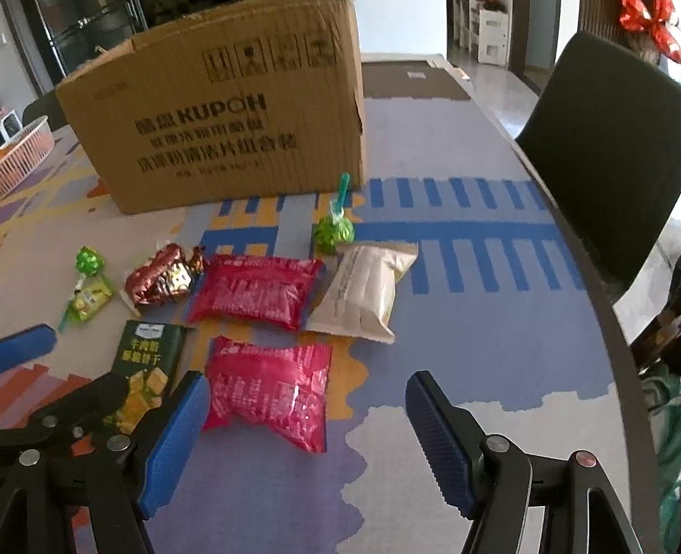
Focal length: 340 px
Is the dark green cracker packet at (148, 361) in excess of 10 centimetres from the lens? Answer yes or no.

Yes

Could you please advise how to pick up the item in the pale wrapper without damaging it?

Grip it gently, without squeezing

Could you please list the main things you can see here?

I can see a cardboard box, two pinkish-red packets, a beige packet, a dark green packet, a shiny reddish-brown wrapped item, green-wrapped sweets, a table and a dark chair.

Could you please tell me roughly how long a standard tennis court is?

A standard tennis court is about 23.8 metres (78 feet) long.

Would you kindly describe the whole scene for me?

A table with a colourful patterned covering holds a scattering of small wrapped snacks and sweets, with a large cardboard box behind them. Black gripper fingers with blue pads reach in from the bottom of the view. A dark chair stands to the right of the table.

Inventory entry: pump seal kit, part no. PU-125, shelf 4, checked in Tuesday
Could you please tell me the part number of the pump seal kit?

PU-125

